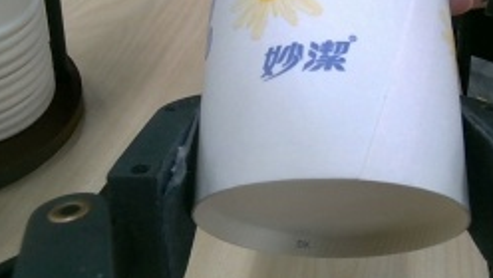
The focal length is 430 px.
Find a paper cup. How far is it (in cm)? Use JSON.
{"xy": [332, 163], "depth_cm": 5.9}
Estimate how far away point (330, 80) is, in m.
0.064
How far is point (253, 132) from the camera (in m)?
0.065
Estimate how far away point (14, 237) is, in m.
0.164
